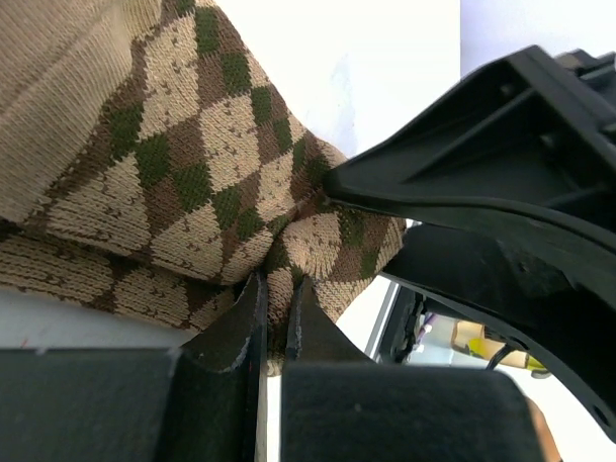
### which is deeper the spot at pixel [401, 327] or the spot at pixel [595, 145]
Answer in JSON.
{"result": "spot at pixel [401, 327]"}

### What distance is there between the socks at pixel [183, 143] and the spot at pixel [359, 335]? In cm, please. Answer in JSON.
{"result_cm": 22.4}

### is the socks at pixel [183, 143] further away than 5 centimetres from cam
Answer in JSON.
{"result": true}

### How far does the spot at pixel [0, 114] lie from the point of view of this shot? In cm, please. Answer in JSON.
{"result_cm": 6.1}

